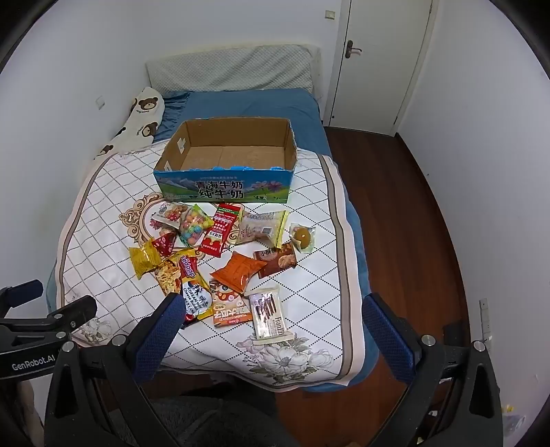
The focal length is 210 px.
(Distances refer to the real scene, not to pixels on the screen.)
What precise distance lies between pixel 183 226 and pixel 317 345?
16.49 inches

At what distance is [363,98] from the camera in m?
1.686

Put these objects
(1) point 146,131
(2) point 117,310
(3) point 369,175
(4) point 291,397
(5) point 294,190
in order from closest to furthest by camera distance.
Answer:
(2) point 117,310, (5) point 294,190, (4) point 291,397, (1) point 146,131, (3) point 369,175

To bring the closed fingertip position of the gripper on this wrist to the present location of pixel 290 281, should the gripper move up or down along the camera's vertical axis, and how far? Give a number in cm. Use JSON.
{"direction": "down", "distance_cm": 6.9}

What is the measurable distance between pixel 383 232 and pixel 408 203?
47.0 centimetres

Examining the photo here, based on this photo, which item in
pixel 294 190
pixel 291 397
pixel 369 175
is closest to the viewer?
pixel 294 190

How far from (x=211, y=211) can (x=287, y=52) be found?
1.674 metres

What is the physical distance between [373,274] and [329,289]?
98.0 cm

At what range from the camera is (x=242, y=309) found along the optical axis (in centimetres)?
41.7

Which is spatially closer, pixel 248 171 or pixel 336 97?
pixel 248 171

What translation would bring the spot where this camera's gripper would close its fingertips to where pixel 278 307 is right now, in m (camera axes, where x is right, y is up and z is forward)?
(0.010, -0.115, 0.283)

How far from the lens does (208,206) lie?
1.803 ft

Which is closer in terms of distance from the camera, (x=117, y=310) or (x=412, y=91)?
(x=117, y=310)

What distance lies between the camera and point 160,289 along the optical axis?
0.446 m

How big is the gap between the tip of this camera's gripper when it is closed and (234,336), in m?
0.330

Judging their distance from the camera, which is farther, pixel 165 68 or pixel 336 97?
pixel 336 97

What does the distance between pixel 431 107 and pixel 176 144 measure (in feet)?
6.905

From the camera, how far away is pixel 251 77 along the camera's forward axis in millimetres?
1502

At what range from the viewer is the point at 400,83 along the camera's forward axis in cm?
143.7

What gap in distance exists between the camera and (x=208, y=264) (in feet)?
1.580

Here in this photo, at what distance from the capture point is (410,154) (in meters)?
1.826

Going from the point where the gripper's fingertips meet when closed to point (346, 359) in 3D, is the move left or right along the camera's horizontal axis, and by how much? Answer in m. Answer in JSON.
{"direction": "right", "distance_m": 0.157}

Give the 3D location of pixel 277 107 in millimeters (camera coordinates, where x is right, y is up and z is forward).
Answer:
(30, 952, 1418)

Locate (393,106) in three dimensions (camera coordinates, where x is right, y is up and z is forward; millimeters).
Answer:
(1277, 1353, 1700)

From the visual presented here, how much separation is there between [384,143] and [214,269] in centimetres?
228.4

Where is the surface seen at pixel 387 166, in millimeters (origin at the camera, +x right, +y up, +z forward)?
(1103, 648, 1782)

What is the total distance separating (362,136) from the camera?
1.991m
